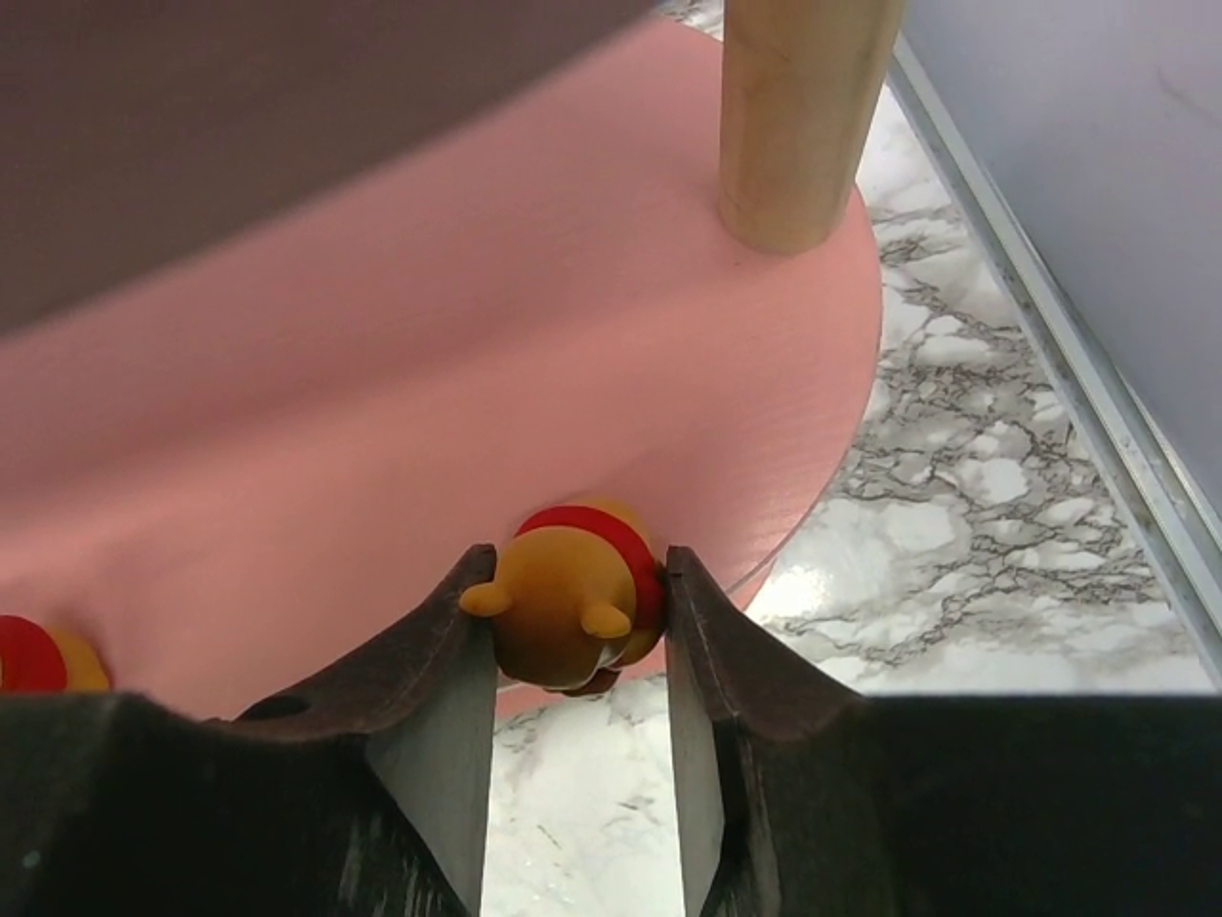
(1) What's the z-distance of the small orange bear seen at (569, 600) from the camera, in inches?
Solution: About 4.6 inches
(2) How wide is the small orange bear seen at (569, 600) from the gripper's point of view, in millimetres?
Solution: About 37 millimetres
